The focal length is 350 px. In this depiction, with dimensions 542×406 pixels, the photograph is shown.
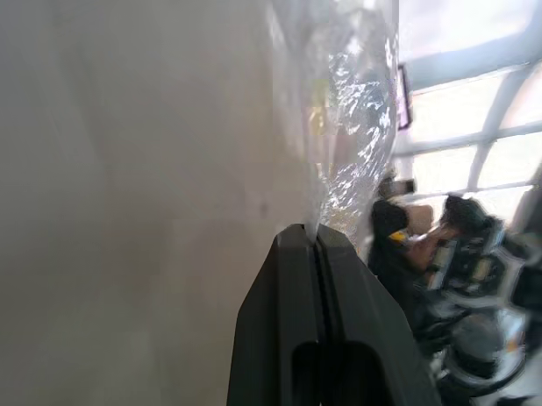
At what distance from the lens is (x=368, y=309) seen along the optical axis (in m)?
0.063

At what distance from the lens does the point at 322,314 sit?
0.219ft

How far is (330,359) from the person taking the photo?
6.1cm

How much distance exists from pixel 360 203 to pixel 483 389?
387mm

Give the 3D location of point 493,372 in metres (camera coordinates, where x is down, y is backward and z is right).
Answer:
(0.184, -0.367, 0.241)

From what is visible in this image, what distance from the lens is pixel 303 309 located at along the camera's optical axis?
6.4 cm

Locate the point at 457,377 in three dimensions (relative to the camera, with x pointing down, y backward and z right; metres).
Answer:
(0.198, -0.385, 0.211)

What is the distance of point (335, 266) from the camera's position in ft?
0.236

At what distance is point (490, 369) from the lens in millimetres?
368

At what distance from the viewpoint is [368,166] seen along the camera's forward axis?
12.3cm

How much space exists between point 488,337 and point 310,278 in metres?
0.392

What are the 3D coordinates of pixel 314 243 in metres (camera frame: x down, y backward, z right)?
(0.010, -0.084, 0.010)

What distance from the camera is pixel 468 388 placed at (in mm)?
381

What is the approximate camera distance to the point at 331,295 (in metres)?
0.067
